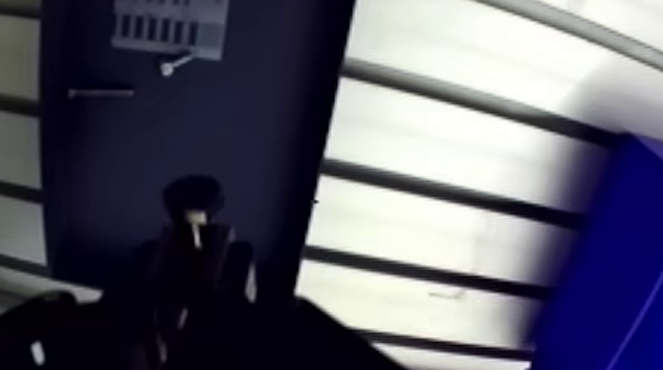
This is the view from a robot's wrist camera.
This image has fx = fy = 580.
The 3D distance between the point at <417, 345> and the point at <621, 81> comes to 194 millimetres.
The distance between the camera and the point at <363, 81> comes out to 258 millimetres.
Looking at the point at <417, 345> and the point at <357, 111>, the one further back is the point at <417, 345>.
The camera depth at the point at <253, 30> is 238 millimetres.
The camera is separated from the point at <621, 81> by 261 millimetres.
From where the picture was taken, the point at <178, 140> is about 259 millimetres away.
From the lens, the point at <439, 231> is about 297 millimetres away.
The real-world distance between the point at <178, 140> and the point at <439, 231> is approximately 140 millimetres.
